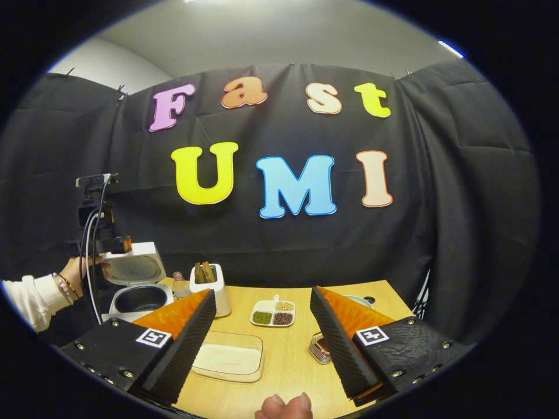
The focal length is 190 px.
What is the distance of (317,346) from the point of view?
391mm

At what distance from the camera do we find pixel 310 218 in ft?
2.555

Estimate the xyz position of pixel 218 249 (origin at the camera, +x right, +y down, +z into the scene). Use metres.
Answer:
(-0.275, 0.204, 0.791)

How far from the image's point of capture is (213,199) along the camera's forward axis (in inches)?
30.13

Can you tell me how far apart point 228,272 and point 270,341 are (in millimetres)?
431

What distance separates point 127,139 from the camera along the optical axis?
0.667 metres

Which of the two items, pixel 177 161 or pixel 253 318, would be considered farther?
pixel 177 161

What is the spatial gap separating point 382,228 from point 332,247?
0.263 metres

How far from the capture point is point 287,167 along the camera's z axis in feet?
2.479

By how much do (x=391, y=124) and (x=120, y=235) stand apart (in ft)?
5.085

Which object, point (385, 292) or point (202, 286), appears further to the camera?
point (385, 292)

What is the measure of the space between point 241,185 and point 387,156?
69.1cm

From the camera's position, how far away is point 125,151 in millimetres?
672

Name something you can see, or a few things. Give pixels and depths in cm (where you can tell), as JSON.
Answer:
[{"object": "small glass container", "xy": [320, 348]}, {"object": "wooden table", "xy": [290, 372]}, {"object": "plate", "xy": [359, 299]}, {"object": "small bottle", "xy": [177, 278], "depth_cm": 56.6}, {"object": "white chopstick holder", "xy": [214, 294]}, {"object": "white rice cooker", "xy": [139, 302]}]

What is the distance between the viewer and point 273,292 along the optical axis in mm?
773

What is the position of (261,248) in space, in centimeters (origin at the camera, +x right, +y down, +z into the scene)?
(-7.6, 19.1, 79.4)

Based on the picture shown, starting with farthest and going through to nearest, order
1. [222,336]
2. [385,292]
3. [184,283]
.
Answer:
1. [385,292]
2. [184,283]
3. [222,336]

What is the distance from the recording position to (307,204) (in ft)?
2.545
